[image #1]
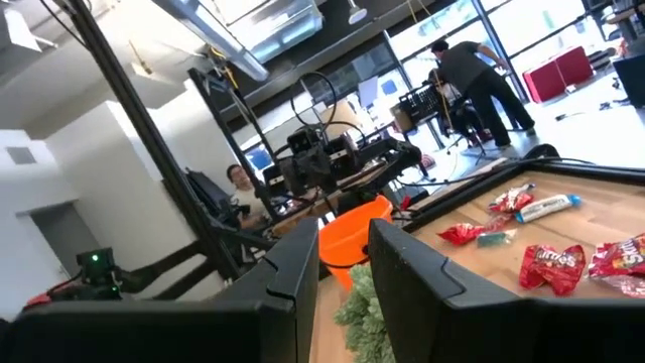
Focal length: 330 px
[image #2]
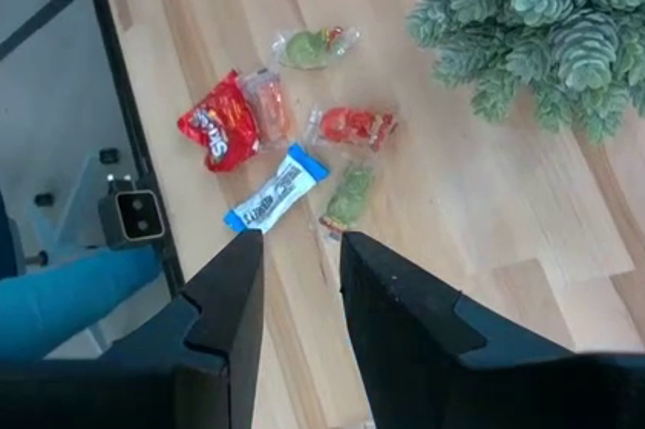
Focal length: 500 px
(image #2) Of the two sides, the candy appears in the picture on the left.
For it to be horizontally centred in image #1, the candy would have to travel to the left.
